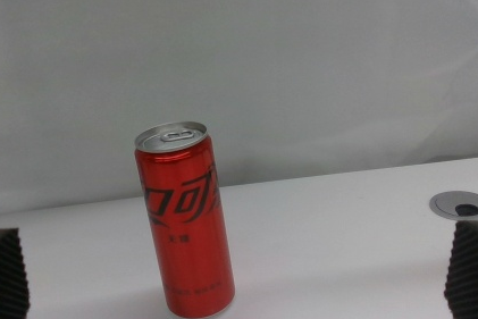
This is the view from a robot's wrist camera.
If the round grey grommet slid straight toward the gripper, which way would it move across this image, right or left?

left

Suppose the round grey grommet gets bumped rightward in the photo. Does that move it toward the centre?

no

